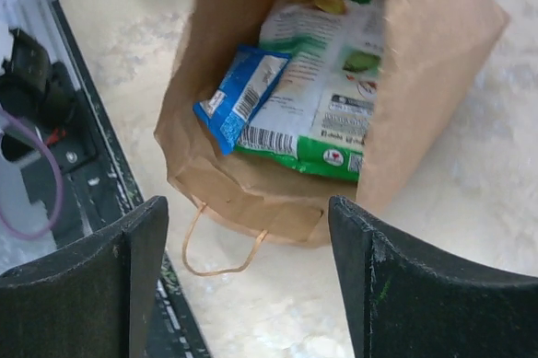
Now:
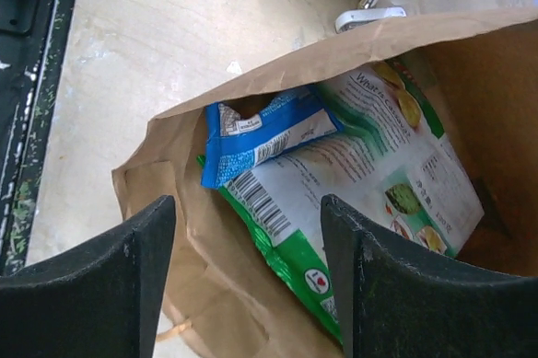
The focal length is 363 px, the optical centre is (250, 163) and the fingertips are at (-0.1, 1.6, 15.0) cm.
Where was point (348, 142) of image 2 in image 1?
[295, 60]
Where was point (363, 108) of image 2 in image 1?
[295, 31]
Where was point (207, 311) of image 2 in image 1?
[275, 220]
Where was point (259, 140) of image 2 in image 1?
[231, 103]
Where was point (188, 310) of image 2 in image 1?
[262, 226]
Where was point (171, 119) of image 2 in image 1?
[171, 129]
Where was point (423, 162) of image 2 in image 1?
[362, 28]
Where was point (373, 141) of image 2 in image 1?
[311, 45]
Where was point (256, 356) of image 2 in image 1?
[318, 224]
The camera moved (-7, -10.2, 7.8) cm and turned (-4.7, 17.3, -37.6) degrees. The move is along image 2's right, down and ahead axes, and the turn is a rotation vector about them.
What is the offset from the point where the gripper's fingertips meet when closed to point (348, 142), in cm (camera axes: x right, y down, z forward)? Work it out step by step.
Match in image 1: (295, 60)
Lens distortion: small
Without the rotation = (295, 60) rotated by (4.7, -17.3, 37.6) degrees = (256, 46)
Shift in y = 46 - 142 = -96 px
Pixels from centre = 46 - 163 = -117 px
Depth = (focal length * move down - pixels from centre * move ahead) / shift = (363 * (-10.2) - (-117) * 7.8) / (-96) = (-3702.6 - (-912.6)) / (-96) = -2790 / (-96) = 29.1 cm
Right of the camera = (x - centre x) * depth / focal length = (348 - 250) * 29.1 / 363 = 7.9 cm
Down from the camera = (y - centre y) * depth / focal length = (142 - 163) * 29.1 / 363 = -1.7 cm
From the fingertips = (right, down, depth) - fingertips = (7.9, -1.7, 29.1) - (-0.1, 1.6, 15.0) = (8.0, -3.3, 14.1) cm
Between the fingers? no
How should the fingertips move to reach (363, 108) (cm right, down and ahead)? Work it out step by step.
Match in image 1: (295, 31)
Lens distortion: small
Without the rotation = (295, 31) rotated by (4.7, -17.3, 37.6) degrees = (274, 23)
Shift in x = 274 - 363 = -89 px
Pixels from centre = 274 - 250 = 24 px
Depth = (focal length * move right - pixels from centre * move ahead) / shift = (363 * (-7) - 24 * 7.8) / (-89) = (-2541 - 187.2) / (-89) = -2728.2 / (-89) = 30.7 cm
Right of the camera = (x - centre x) * depth / focal length = (363 - 250) * 30.7 / 363 = 9.6 cm
Down from the camera = (y - centre y) * depth / focal length = (108 - 163) * 30.7 / 363 = -4.7 cm
From the fingertips = (right, down, depth) - fingertips = (9.6, -4.7, 30.7) - (-0.1, 1.6, 15.0) = (9.7, -6.3, 15.7) cm
Between the fingers? no
